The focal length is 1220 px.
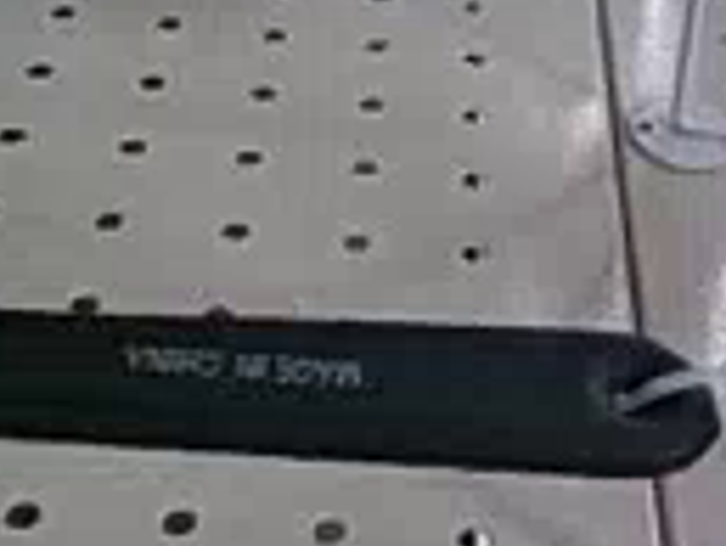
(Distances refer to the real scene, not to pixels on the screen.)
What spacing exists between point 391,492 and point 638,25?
0.204m

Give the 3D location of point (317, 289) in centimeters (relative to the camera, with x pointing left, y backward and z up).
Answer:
(0.9, -29.5, -0.4)

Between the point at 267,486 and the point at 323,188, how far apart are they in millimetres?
97

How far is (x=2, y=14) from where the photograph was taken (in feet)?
1.215

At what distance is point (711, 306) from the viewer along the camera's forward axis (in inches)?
11.69

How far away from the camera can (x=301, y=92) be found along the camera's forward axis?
352mm

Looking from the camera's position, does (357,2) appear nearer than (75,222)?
No

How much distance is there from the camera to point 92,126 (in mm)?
336

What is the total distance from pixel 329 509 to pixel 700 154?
0.525 feet

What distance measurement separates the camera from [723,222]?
1.054ft

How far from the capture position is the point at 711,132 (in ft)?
1.132

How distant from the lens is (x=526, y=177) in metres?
0.331

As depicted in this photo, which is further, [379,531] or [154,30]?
[154,30]

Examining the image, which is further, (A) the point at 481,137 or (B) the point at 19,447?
(A) the point at 481,137

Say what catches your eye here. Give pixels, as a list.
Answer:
- wrench (239,391)

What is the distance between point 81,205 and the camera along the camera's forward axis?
31.3 centimetres

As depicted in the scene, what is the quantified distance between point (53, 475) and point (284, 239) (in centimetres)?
8.5

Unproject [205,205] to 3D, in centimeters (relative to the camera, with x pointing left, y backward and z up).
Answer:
(3.7, -31.5, 1.6)
